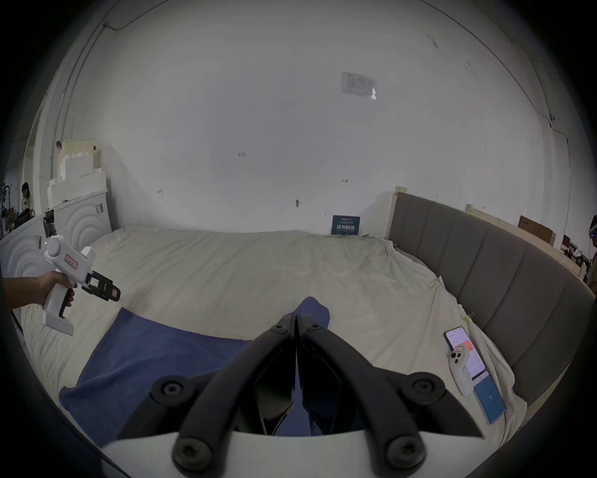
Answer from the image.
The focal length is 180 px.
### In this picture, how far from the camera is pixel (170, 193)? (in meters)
Around 0.988 meters.

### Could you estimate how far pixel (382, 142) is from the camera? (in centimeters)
Around 90.1 centimeters.

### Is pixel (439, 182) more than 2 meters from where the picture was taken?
No.

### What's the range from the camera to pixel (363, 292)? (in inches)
Around 20.7 inches.

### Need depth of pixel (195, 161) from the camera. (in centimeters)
Around 92.2 centimeters.

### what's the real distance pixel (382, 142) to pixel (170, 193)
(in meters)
Around 1.431 meters.

